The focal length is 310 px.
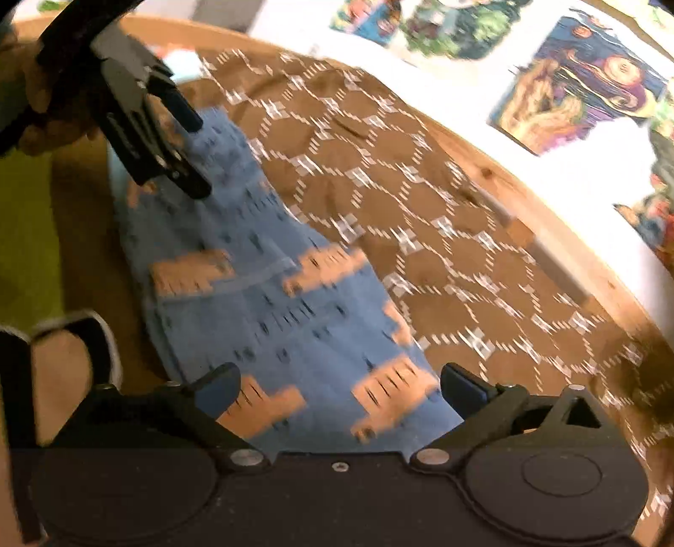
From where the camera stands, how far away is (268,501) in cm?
4.1

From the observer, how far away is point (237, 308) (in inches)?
9.10

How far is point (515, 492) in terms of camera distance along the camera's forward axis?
37mm

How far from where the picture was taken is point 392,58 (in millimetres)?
620

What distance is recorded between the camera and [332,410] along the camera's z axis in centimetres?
19.6

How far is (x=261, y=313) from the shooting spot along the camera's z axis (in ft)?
0.774

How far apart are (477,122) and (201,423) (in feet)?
2.147

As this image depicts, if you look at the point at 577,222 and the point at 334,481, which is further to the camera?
the point at 577,222

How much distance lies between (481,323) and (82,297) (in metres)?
0.363

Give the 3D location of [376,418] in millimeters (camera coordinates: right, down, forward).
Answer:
(27, 99, 200)

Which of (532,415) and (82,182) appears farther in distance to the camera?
(82,182)

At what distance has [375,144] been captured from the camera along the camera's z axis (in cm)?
45.1

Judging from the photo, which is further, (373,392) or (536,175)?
(536,175)

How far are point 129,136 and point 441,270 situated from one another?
349 mm

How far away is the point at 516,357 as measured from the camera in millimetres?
275

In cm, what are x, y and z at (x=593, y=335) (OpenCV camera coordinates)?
(36.1, 8.1, 33.2)

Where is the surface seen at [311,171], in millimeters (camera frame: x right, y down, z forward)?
(-32, -129, 386)

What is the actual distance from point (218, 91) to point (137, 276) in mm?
279

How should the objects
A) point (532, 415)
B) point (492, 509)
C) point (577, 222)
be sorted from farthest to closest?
point (577, 222), point (532, 415), point (492, 509)

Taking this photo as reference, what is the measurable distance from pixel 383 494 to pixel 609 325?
0.478 meters

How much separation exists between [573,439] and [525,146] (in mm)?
594

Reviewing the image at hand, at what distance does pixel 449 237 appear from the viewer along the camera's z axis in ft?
1.431

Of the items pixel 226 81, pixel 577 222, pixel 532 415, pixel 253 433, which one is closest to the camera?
pixel 532 415
